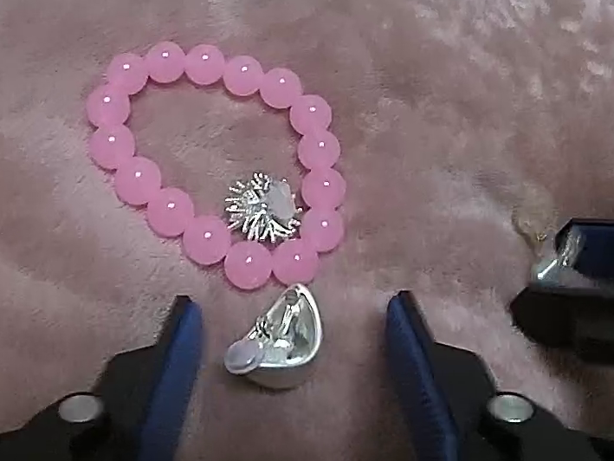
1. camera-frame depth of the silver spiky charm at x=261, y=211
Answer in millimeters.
about 136 millimeters
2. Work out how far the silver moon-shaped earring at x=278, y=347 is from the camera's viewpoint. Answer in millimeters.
about 115 millimeters
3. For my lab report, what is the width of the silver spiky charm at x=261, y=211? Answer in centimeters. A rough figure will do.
about 2 centimeters
